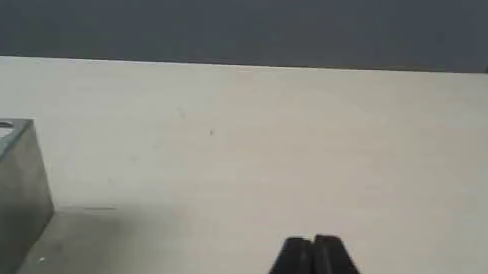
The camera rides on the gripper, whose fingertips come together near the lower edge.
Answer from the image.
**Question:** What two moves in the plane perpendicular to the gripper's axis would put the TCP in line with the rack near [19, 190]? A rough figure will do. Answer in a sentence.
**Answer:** Aligning the claw with the rack near [19, 190] in the tool frame takes 20 centimeters to the left and 8 centimeters down.

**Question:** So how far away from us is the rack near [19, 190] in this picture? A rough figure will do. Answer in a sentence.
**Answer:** Measured from the camera, the rack near [19, 190] is 34 centimeters away.

